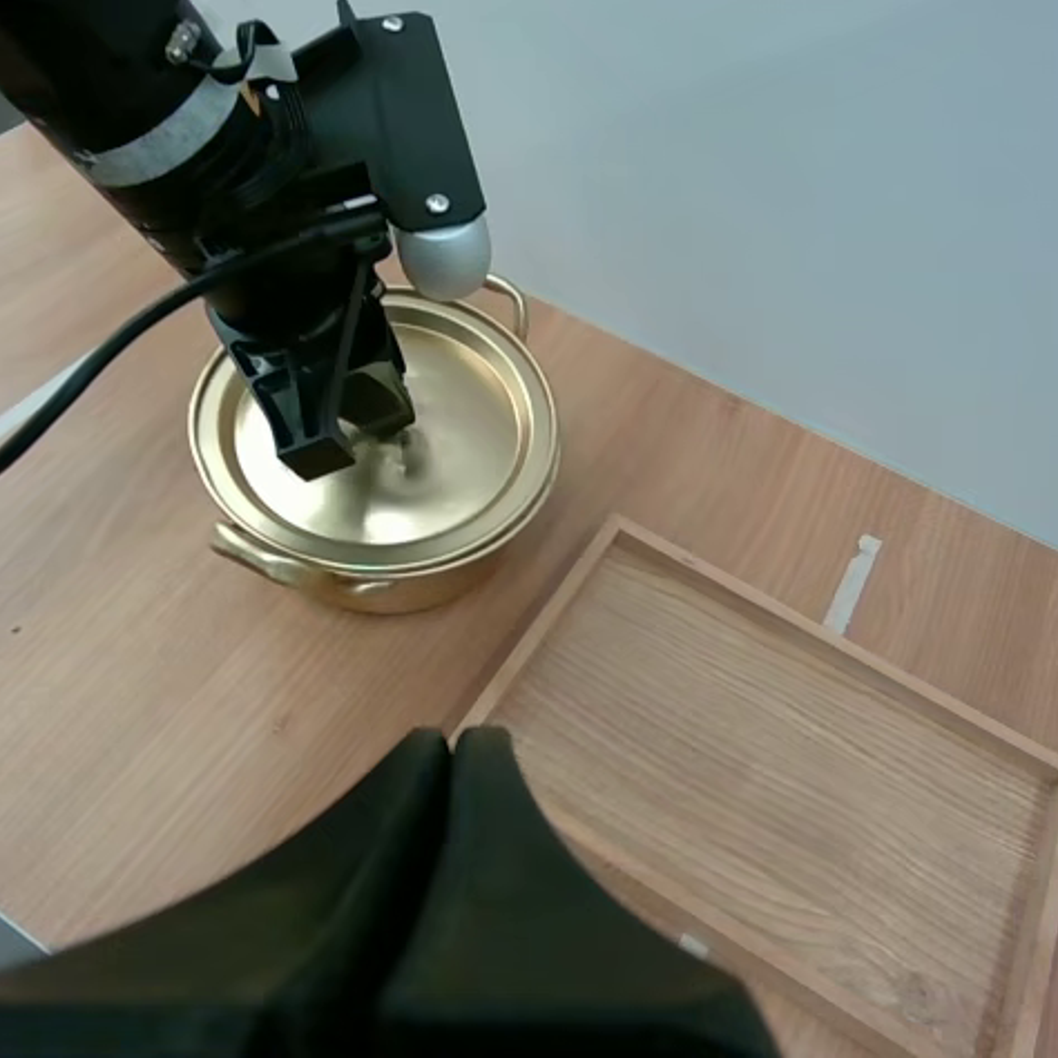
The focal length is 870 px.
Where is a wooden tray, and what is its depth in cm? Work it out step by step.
Position in the image: (840, 833)
Edge pixels: (501, 672), (1048, 970)
Apparent size = √((1048 − 501)² + (970 − 672)²) = 623 px
True size ≈ 25.9 cm
Depth = focal length × true size / apparent size = 870 × 25.9 / 623 = 36.2 cm
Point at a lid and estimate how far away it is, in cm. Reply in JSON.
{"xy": [427, 498], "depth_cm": 39.1}
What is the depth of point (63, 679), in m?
0.40
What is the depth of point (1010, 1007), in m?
0.35
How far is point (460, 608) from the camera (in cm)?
44.4
